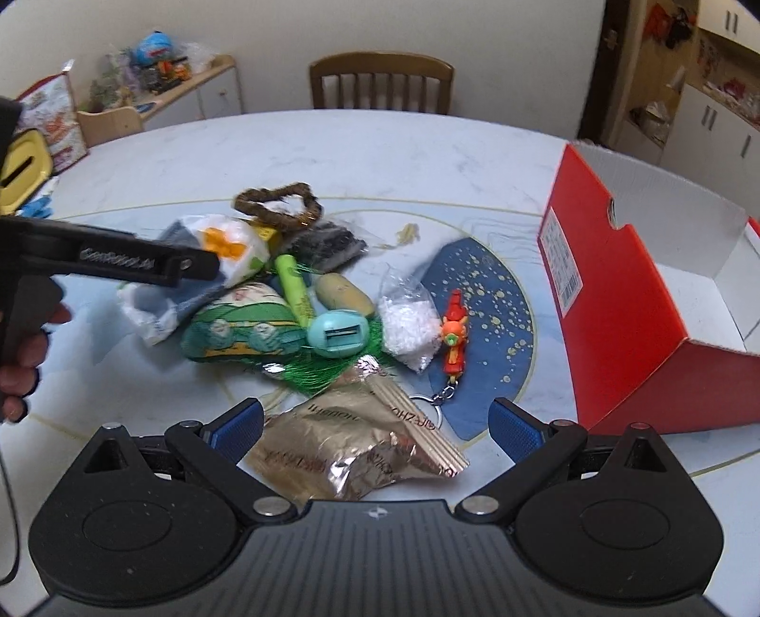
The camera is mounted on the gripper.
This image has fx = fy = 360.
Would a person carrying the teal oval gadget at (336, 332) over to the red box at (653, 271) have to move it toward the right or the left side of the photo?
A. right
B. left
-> A
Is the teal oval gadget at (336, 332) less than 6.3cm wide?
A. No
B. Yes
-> B
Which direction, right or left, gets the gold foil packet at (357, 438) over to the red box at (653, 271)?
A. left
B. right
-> B
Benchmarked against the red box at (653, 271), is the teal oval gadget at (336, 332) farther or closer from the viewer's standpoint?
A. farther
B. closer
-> A
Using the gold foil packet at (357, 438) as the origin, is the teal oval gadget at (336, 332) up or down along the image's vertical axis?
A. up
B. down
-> A
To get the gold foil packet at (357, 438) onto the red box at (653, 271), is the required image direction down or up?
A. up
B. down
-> A
